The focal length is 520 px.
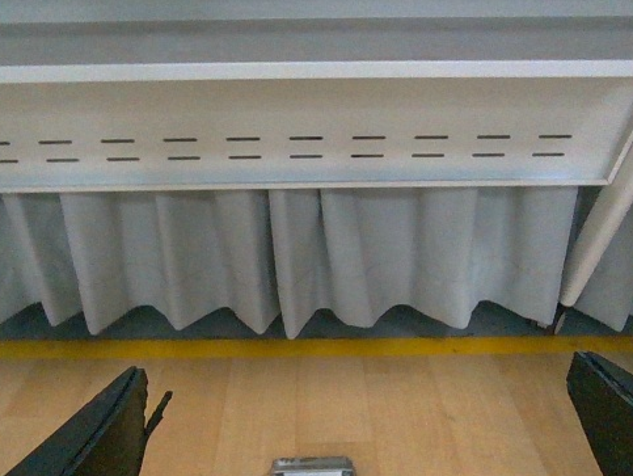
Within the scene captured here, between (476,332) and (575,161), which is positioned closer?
(575,161)

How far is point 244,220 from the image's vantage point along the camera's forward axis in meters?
0.859

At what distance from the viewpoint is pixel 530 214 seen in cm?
90.1

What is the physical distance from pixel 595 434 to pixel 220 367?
2.887 ft

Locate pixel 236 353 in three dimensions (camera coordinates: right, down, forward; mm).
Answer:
(-148, 213, 951)

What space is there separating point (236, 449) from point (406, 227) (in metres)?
0.470

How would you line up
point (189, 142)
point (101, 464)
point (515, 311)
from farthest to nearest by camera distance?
point (515, 311) > point (189, 142) > point (101, 464)

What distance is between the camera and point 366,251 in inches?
37.40

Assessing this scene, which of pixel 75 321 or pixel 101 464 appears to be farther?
pixel 75 321

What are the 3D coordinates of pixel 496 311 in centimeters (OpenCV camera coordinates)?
(36.2, 14.9, 106.4)

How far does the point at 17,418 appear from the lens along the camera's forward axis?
0.818 meters

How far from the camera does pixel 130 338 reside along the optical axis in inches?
38.62

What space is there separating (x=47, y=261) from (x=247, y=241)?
1.195 ft

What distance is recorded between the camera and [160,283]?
3.128ft

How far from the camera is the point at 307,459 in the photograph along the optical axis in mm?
744

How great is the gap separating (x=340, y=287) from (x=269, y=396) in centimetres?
22.4

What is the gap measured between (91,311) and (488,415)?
69.1 cm

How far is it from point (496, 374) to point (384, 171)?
1.360 feet

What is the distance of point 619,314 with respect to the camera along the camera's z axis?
95.1cm

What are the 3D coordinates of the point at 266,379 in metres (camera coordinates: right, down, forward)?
(-0.087, 0.247, 0.899)

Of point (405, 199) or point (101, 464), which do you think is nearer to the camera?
point (101, 464)

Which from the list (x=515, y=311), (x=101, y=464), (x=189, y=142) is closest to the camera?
(x=101, y=464)

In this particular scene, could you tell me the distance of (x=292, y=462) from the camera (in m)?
0.740
